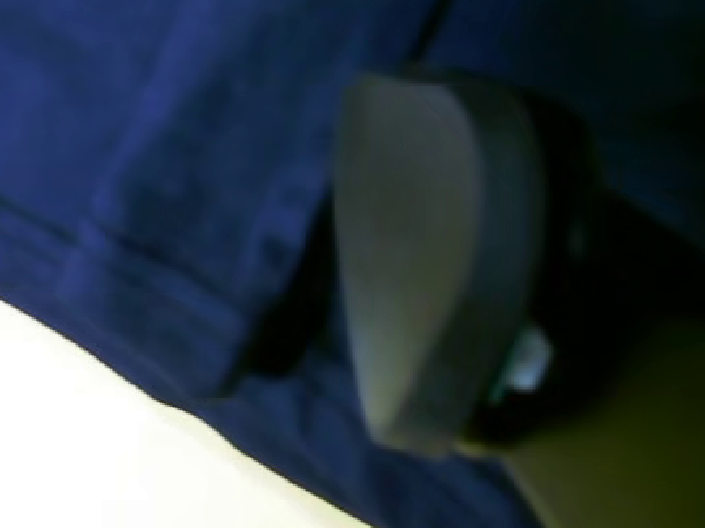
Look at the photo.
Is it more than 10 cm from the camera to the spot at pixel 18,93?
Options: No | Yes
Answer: Yes
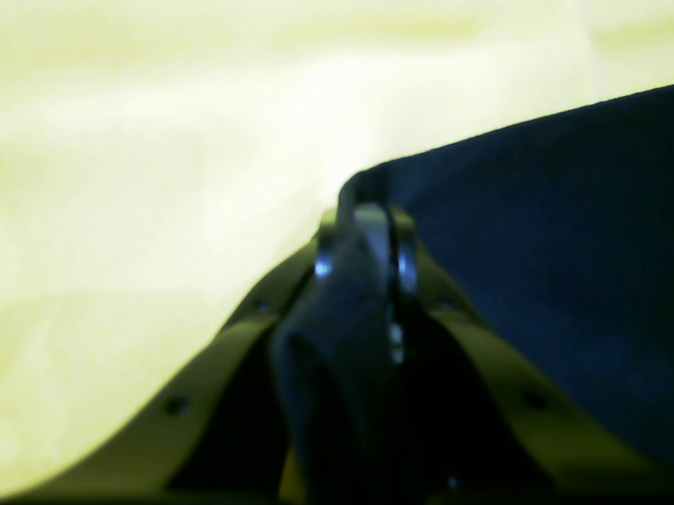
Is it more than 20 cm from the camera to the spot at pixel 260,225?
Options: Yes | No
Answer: No
